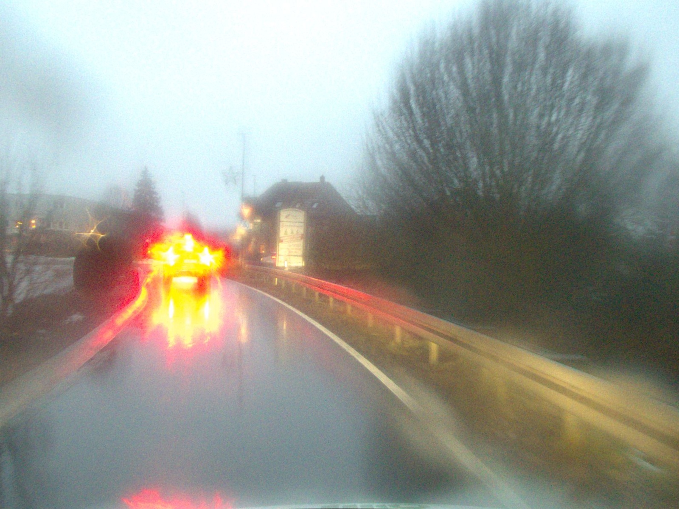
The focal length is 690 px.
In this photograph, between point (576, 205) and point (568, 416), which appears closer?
point (568, 416)

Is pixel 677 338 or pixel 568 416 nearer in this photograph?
pixel 568 416

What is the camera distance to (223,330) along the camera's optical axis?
4202 centimetres

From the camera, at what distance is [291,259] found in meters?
22.8

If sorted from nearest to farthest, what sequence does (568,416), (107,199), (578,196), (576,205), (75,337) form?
1. (568,416)
2. (75,337)
3. (578,196)
4. (576,205)
5. (107,199)

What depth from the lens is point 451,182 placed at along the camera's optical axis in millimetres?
14041

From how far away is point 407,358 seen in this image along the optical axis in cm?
1017

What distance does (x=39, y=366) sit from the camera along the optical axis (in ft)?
25.8

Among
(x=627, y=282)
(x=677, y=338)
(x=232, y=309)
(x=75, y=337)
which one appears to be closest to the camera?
(x=75, y=337)

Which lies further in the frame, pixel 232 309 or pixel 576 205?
pixel 232 309

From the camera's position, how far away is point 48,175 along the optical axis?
9627 millimetres

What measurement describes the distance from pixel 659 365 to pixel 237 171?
98.0ft

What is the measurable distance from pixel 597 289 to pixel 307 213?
11.7 meters

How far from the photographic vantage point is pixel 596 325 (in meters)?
19.4

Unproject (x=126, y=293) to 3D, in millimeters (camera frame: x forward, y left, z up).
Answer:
(19621, 6091, -1065)

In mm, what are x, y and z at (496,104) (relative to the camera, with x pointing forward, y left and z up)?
(13051, -2993, 2736)

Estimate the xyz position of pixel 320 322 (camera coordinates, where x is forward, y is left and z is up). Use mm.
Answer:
(14199, 388, -1343)

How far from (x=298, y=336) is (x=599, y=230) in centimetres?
1565

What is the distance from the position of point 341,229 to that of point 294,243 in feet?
16.6

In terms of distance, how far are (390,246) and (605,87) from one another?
1066 cm

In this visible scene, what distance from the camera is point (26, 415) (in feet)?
21.2

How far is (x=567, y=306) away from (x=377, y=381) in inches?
574

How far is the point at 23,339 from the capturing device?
9.59 meters
